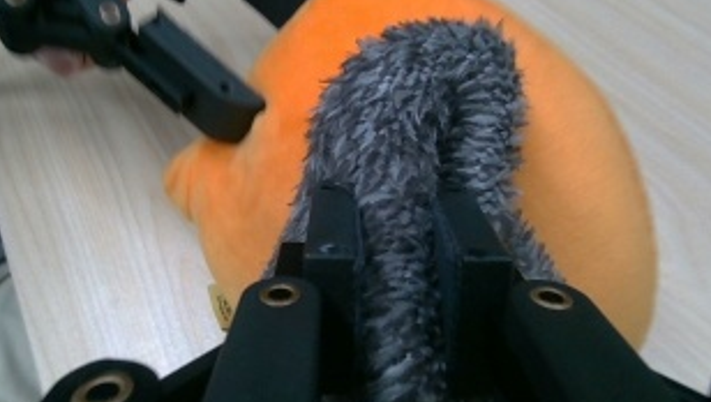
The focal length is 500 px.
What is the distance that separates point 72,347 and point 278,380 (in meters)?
0.183

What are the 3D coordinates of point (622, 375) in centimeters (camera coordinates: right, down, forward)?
(2.9, 1.9, 5.6)

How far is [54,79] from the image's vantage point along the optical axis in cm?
28.3

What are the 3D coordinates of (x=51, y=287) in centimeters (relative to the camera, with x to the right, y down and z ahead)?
(-13.1, 3.7, 21.3)

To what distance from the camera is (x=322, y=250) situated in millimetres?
73

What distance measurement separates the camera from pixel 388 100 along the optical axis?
9.6cm

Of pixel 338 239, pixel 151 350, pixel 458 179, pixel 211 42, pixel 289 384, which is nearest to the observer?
pixel 289 384

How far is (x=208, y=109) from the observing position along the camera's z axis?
0.138 meters

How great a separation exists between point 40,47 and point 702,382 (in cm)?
23.7

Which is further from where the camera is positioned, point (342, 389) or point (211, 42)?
point (211, 42)

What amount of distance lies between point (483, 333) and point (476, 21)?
7.3 centimetres

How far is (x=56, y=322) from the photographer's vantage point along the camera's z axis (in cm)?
20.4

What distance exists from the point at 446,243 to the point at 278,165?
6.3cm

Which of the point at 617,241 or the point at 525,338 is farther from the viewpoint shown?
the point at 617,241

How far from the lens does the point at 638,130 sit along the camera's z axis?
243mm

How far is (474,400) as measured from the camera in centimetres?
8.0

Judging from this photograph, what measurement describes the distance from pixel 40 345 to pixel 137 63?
0.440 ft

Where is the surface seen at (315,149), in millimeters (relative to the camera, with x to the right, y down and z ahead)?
(-8, -11, 104)

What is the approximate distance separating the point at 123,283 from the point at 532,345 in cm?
19.3

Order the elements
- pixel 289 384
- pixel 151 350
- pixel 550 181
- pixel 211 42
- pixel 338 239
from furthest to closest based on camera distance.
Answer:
1. pixel 211 42
2. pixel 151 350
3. pixel 550 181
4. pixel 338 239
5. pixel 289 384

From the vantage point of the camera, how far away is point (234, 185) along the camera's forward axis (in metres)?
0.141

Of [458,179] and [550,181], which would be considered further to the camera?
[550,181]

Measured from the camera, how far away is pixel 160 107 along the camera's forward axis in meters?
0.267
